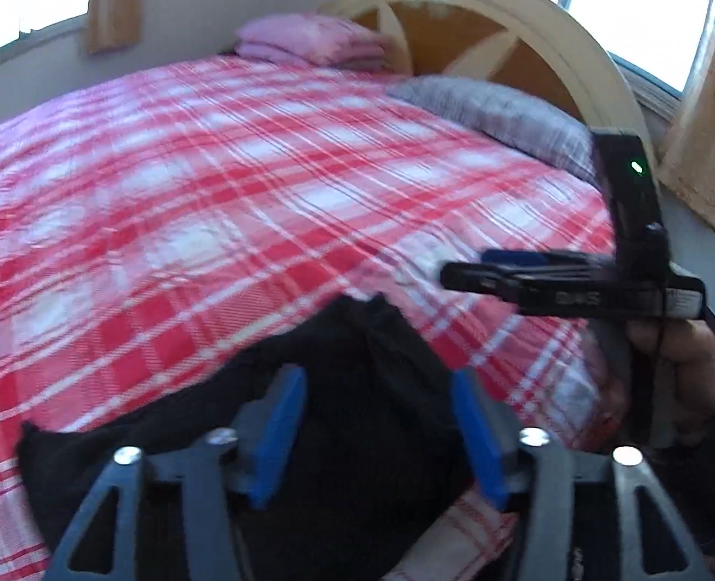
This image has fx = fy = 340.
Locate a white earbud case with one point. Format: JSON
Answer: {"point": null}
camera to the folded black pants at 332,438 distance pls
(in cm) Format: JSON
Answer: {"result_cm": 19.3}
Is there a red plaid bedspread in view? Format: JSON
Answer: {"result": true}
